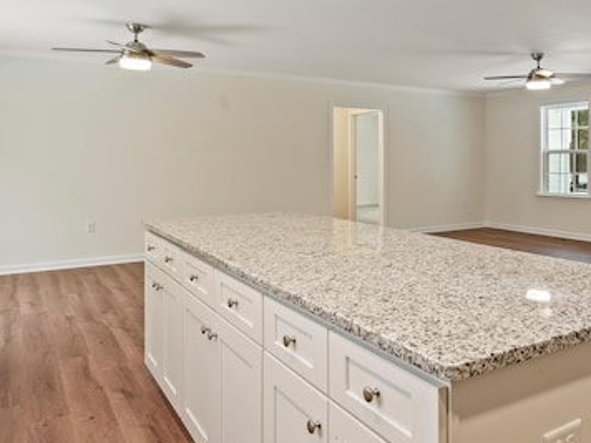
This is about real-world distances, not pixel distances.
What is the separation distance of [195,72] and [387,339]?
602 centimetres

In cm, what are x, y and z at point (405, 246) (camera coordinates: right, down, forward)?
(45, 10, 216)

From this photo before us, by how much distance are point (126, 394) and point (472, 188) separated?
6.93m

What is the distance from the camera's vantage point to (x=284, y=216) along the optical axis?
10.8 ft

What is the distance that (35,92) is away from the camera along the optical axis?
596 centimetres

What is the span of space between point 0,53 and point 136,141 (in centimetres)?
157

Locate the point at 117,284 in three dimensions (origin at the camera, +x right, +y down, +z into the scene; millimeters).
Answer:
(-1653, 563, 5459)

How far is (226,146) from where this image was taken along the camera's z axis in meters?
6.91

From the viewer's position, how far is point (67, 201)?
245 inches

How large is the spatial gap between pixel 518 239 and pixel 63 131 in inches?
235

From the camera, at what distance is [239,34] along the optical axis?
186 inches

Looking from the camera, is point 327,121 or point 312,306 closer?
point 312,306

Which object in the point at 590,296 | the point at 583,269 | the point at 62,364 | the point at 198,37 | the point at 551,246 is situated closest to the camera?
the point at 590,296

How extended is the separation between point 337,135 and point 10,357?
271 inches

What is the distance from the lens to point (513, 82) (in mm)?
6938

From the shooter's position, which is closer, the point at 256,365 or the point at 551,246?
the point at 256,365

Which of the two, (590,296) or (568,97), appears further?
(568,97)

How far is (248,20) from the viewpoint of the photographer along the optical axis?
4.24 meters

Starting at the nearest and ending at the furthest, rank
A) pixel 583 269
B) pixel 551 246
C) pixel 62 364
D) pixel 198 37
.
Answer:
pixel 583 269 < pixel 62 364 < pixel 198 37 < pixel 551 246

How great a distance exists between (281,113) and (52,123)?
8.75 ft

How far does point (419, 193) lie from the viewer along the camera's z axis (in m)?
8.20

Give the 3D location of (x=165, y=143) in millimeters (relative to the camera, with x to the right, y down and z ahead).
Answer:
(-1521, -956, 6573)

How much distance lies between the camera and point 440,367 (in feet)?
3.11
